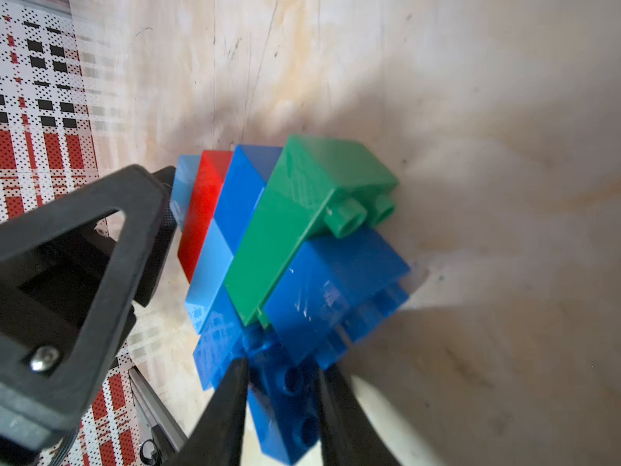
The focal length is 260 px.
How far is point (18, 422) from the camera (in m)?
0.084
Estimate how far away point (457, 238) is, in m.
0.069
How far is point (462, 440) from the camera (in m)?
0.076
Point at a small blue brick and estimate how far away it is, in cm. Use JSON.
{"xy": [336, 288], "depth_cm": 6.5}
